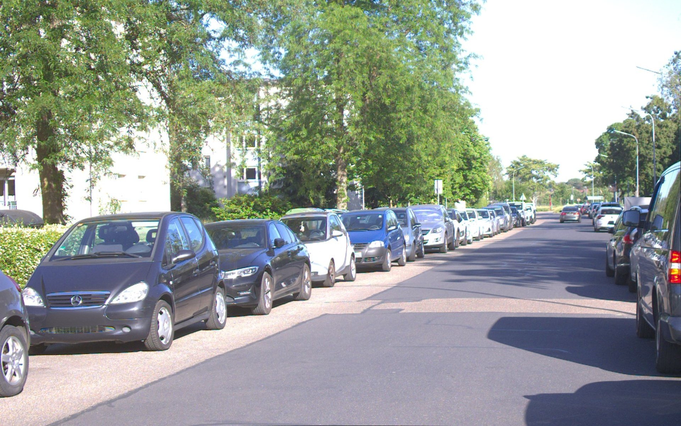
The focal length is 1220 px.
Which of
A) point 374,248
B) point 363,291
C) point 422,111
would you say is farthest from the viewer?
point 422,111

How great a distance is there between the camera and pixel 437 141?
6778 centimetres

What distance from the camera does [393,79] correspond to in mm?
64561

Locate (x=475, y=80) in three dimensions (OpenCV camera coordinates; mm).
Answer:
(7896, -7311, 69929)

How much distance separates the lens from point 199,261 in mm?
14522

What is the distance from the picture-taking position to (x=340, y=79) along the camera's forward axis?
223 feet

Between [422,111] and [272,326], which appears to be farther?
[422,111]

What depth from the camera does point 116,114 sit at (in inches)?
1051

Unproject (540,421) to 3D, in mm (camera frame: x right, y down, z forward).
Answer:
(1442, 1510, 8677)

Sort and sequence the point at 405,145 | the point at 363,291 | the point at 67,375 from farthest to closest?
the point at 405,145 → the point at 363,291 → the point at 67,375

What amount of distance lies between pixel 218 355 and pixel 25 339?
3010mm

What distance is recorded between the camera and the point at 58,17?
86.1 ft

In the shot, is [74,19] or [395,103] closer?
[74,19]

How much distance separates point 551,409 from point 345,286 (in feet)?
51.1

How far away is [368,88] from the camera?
6708 cm

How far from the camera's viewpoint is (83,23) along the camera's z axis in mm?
27223

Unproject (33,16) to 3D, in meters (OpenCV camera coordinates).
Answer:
(-6.57, -4.11, 26.23)

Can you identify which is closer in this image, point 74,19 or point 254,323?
point 254,323

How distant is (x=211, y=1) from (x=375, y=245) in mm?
7048

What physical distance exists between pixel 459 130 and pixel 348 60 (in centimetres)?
779

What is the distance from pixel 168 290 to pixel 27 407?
3795 mm

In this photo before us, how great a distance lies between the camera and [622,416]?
8907 millimetres

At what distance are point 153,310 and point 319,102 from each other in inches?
2210
